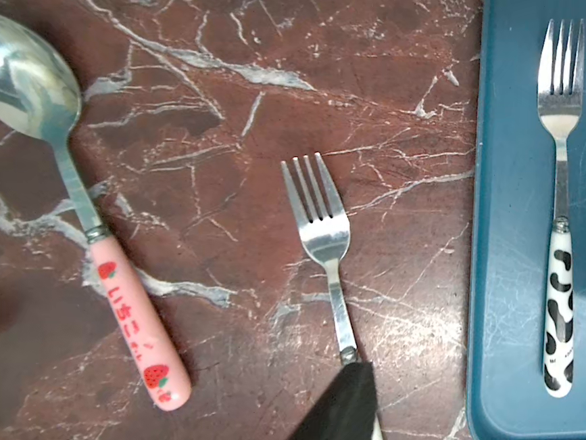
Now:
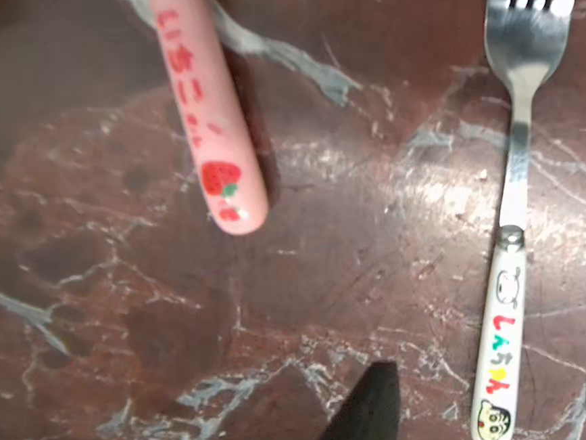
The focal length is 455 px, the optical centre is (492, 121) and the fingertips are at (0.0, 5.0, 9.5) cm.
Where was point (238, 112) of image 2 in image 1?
[163, 331]
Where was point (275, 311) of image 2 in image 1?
out of view
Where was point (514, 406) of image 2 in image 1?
out of view
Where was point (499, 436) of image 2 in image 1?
out of view
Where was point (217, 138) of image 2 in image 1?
[151, 351]
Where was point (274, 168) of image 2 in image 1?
[191, 359]
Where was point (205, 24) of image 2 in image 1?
[136, 287]
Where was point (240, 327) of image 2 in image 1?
out of view
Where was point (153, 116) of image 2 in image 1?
[111, 350]
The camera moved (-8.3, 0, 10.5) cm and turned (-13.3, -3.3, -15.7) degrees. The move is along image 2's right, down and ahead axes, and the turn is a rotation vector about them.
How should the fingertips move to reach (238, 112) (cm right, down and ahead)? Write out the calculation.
Match in image 1: (163, 331)
Lens distortion: small
Without the rotation = (163, 331) rotated by (13.3, 3.3, 15.7) degrees = (190, 127)
Parallax in x = 190 - 238 = -48 px
Pixels from centre = 190 - 492 = -302 px
Depth = (focal length * move right - pixels from centre * move ahead) / parallax = (455 * (-8.3) - (-302) * 10.5) / (-48) = (-3776.5 - (-3171)) / (-48) = -605.5 / (-48) = 12.6 cm
Right of the camera = (x - centre x) * depth / focal length = (238 - 492) * 12.6 / 455 = -7.0 cm
Down from the camera = (y - centre y) * depth / focal length = (112 - 121) * 12.6 / 455 = -0.2 cm
Offset = (right, down, depth) - fingertips = (-7.0, -0.2, 12.6) - (0.0, 5.0, 9.5) = (-7.0, -5.2, 3.1) cm
Between the fingers? no
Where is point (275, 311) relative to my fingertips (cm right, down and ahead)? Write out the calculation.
Match in image 1: out of view, so can't triangulate
Estimated depth ≈ 15.3 cm
Right of the camera ≈ -7.3 cm
Down from the camera ≈ 6.0 cm
Offset = (right, down, depth) - fingertips = (-7.3, 6.0, 15.3) - (0.0, 5.0, 9.5) = (-7.3, 1.0, 5.8) cm
Between the fingers? no
